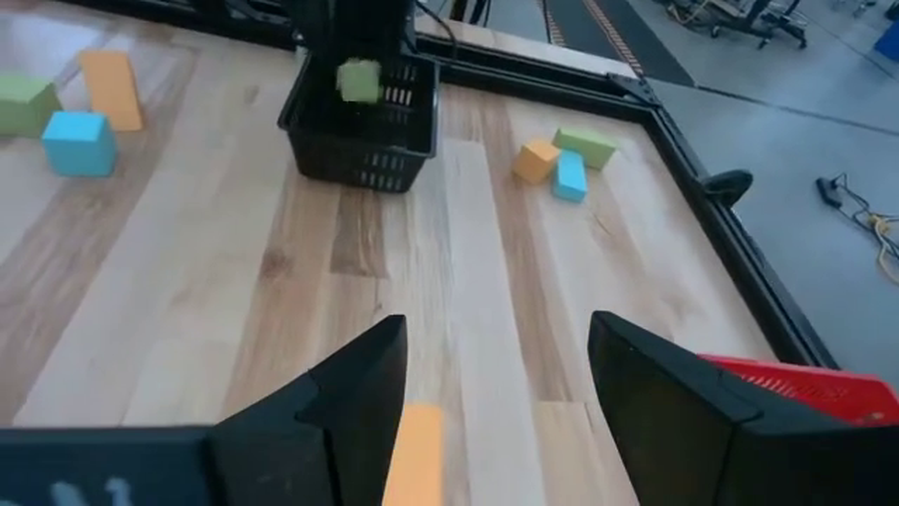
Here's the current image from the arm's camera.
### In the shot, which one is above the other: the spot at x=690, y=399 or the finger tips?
the finger tips

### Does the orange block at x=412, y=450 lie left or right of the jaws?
left

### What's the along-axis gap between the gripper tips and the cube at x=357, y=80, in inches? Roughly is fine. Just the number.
13

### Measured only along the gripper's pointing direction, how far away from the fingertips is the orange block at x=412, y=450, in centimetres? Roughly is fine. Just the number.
8

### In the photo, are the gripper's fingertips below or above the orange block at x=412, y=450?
above

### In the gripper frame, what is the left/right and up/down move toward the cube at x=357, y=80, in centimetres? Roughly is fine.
10 to the left, 6 up

